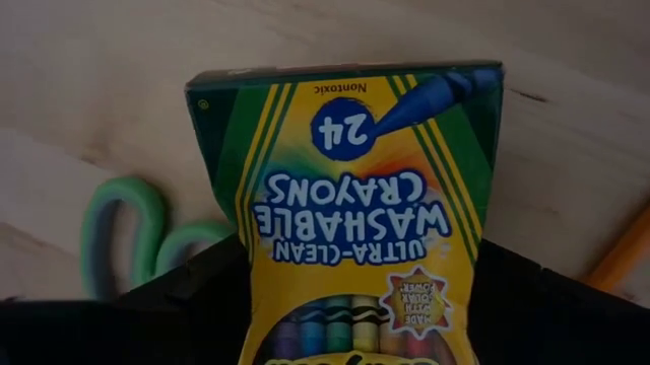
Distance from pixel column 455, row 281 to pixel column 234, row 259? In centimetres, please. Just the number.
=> 5.4
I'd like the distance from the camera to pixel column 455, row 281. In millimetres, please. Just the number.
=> 80
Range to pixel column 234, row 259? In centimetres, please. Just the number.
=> 7.8
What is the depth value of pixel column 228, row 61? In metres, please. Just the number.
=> 0.114
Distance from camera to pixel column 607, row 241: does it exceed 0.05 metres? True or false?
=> True.
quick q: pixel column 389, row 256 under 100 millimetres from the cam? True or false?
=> True.
